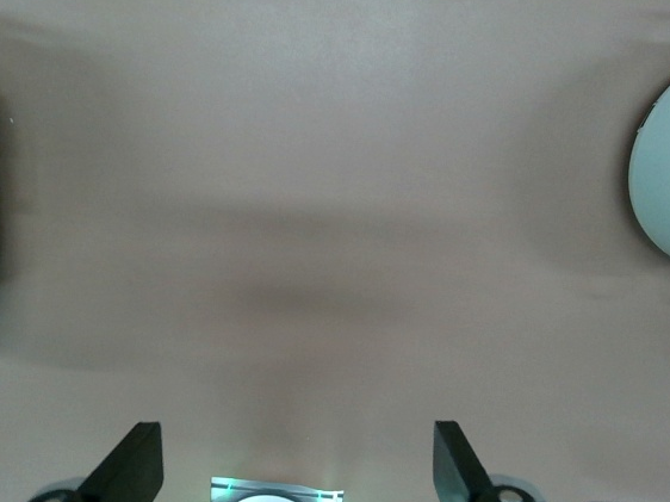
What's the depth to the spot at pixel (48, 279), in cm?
57.0 cm

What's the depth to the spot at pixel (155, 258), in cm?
56.2 cm

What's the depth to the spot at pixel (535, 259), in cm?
56.4 cm

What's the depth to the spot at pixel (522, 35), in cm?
49.5 cm

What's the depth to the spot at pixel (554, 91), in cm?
51.0 cm

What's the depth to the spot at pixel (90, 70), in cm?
50.3 cm

